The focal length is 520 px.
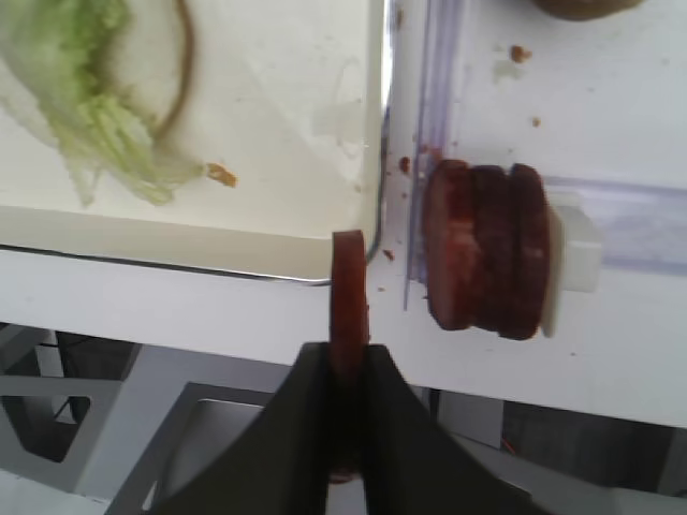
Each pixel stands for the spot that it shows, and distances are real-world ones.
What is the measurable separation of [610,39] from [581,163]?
0.04 metres

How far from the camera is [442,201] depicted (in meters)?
0.17

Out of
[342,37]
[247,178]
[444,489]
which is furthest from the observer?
[247,178]

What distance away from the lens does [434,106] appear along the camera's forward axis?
7.91 inches

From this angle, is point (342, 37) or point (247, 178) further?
point (247, 178)

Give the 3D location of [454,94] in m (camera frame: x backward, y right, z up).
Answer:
(-0.198, 0.041, 0.055)

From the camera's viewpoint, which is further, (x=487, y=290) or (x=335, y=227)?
(x=335, y=227)

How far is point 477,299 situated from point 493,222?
0.083ft

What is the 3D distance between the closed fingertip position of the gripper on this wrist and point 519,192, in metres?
0.09

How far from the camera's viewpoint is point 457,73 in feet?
0.64

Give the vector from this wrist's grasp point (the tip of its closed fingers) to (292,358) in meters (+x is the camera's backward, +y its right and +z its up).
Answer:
(-0.141, -0.027, -0.026)

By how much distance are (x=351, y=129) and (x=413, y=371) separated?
0.419ft

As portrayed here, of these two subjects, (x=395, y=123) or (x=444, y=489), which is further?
(x=395, y=123)

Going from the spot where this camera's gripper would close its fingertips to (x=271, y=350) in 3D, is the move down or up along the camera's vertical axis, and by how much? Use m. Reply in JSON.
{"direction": "down", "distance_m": 0.021}

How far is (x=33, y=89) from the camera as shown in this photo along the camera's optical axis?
0.19m

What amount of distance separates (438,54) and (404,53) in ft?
0.04

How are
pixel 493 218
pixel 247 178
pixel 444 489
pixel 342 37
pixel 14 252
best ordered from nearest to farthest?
pixel 444 489 < pixel 493 218 < pixel 342 37 < pixel 247 178 < pixel 14 252

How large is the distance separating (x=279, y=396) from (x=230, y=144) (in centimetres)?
14.5

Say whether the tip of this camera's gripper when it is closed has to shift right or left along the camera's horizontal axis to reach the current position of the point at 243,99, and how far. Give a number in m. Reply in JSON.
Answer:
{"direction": "left", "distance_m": 0.041}

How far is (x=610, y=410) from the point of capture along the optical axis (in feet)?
0.79

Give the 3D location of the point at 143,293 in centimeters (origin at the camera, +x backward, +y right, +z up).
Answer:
(-25.9, -10.0, -2.6)

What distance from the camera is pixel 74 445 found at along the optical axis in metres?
0.43

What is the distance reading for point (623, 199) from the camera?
20.3cm

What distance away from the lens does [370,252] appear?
7.90 inches

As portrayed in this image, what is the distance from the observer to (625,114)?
192mm

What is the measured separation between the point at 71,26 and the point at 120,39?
1.7 centimetres

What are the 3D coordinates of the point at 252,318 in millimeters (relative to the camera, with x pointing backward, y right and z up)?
(-254, -46, -37)
